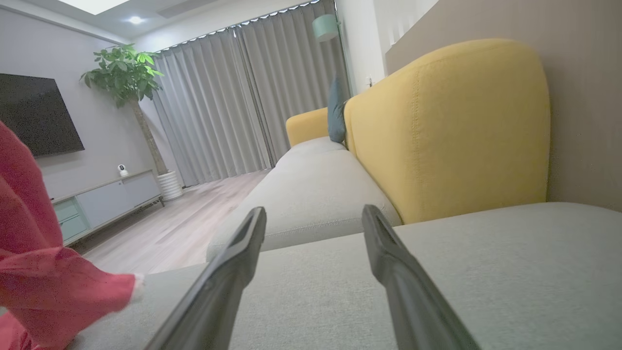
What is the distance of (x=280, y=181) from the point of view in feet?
3.393

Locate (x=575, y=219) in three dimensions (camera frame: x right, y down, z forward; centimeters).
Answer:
(39.4, 3.8, 33.9)

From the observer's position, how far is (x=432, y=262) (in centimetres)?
31.4

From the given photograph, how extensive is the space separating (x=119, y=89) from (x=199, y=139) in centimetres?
119.6

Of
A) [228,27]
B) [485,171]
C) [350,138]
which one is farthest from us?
[228,27]

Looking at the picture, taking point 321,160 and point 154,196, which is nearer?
point 321,160

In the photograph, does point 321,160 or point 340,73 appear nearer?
point 321,160

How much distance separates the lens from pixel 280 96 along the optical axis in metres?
3.554

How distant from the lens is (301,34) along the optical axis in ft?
10.840

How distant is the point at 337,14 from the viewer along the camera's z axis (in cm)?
319.3

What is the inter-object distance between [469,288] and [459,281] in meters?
0.014

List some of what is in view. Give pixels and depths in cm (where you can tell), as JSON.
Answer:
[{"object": "potted plant", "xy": [127, 78], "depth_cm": 278.0}, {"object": "low cabinet", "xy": [102, 204], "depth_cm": 217.3}, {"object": "garment", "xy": [43, 272]}, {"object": "yellow backrest", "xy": [447, 131], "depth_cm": 47.9}, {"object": "wooden floor", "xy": [180, 228], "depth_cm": 197.7}]

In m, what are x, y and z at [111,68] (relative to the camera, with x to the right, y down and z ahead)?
(-2.307, -1.461, 2.666)

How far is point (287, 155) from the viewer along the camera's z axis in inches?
79.59

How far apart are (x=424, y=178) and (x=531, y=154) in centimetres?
21.8

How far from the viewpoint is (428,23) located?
3.056 feet

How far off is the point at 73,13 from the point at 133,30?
835 millimetres

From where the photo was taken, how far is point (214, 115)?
367.5cm
